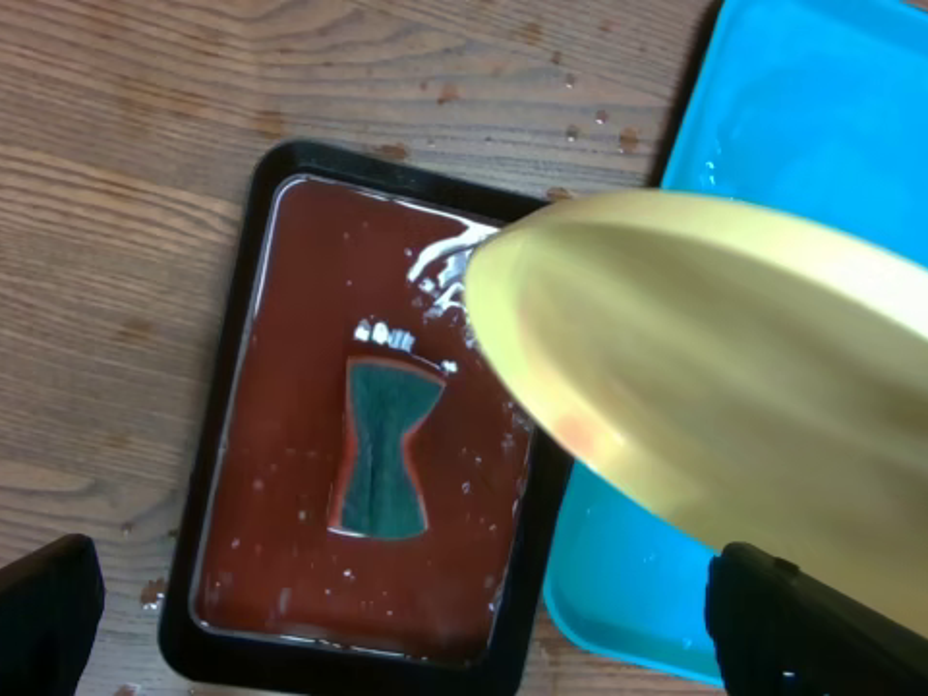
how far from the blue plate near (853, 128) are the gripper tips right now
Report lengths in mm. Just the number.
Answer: 427
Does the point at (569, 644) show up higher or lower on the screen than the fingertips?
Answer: lower
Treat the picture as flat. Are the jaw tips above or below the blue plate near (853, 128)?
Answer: below
